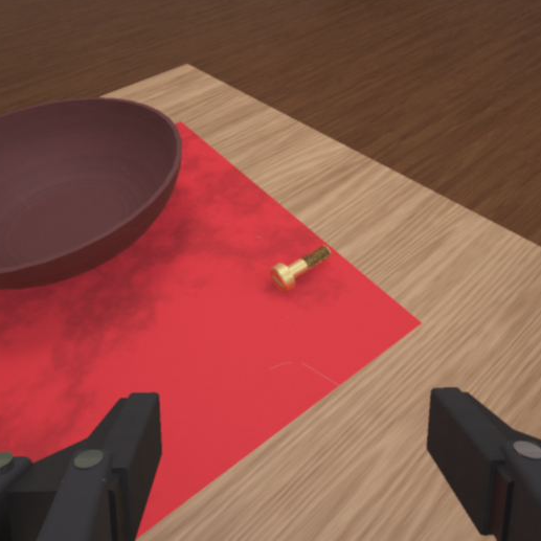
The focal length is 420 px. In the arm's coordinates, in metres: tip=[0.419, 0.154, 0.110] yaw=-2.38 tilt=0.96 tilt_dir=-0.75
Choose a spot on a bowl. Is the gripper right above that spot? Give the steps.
Bowl: at (66, 187)
Where the gripper would land, going straight down: (299, 510)
Offset right in the picture ≈ -0.149 m
Offset up in the picture ≈ 0.206 m
Picture right, in the arm's axes = (cos(yaw), sin(yaw)) = (cos(-2.38), sin(-2.38)) = (-0.724, -0.690)
Picture up, in the arm's axes = (-sin(yaw), cos(yaw)) = (0.690, -0.724)
Move = offset right * picture right + offset up * picture up = -0.149 * (-0.724, -0.690) + 0.206 * (0.690, -0.724) = (0.250, -0.046) m
New position = tip + move = (0.419, 0.154) + (0.250, -0.046) = (0.669, 0.108) m
Length of the move = sqrt(0.250^2 + (-0.046)^2) = 0.254 m
Lined up (within 0.02 m)? 0.254 >= 0.02, so no
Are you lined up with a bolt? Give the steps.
Bolt: at (297, 269)
Where the gripper would land, going straight down: (299, 510)
Offset right in the picture ≈ 0.008 m
Offset up in the picture ≈ 0.110 m
Picture right, in the arm's axes = (cos(yaw), sin(yaw)) = (cos(-2.38), sin(-2.38)) = (-0.724, -0.690)
Picture up, in the arm's axes = (-sin(yaw), cos(yaw)) = (0.690, -0.724)
Move = offset right * picture right + offset up * picture up = 0.008 * (-0.724, -0.690) + 0.110 * (0.690, -0.724) = (0.070, -0.085) m
New position = tip + move = (0.419, 0.154) + (0.070, -0.085) = (0.489, 0.069) m
Length of the move = sqrt(0.070^2 + (-0.085)^2) = 0.110 m
Lined up (within 0.02 m)? 0.110 >= 0.02, so no
